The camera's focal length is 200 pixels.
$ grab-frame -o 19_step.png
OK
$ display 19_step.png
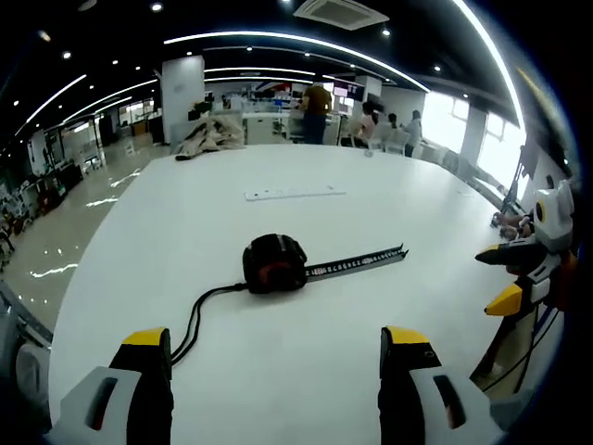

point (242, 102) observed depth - 469.3 centimeters.
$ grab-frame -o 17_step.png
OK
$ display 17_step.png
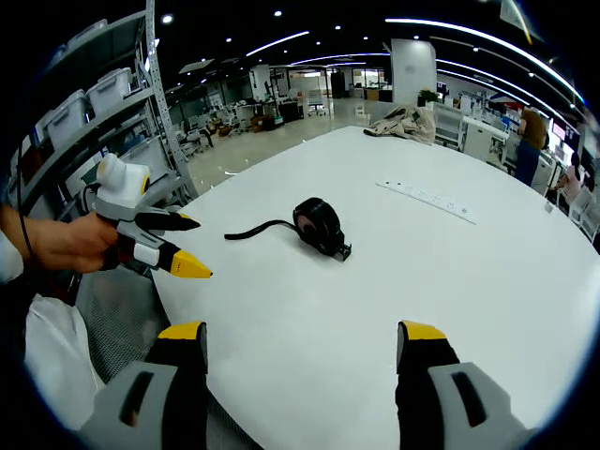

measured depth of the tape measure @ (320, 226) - 31.4 centimeters.
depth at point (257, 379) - 20.3 centimeters.
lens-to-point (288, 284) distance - 31.4 centimeters.
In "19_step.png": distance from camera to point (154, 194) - 51.7 centimeters.
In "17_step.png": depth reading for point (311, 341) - 23.9 centimeters.
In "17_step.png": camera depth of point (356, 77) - 489.3 centimeters.
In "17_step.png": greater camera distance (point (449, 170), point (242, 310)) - Point (449, 170).
